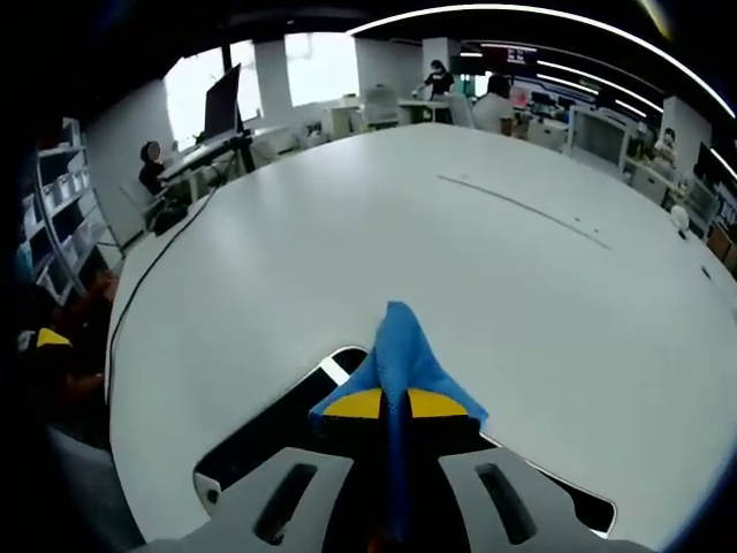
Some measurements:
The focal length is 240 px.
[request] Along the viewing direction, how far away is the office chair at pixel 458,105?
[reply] ~1433 mm
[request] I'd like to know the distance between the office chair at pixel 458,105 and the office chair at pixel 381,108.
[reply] ~1667 mm
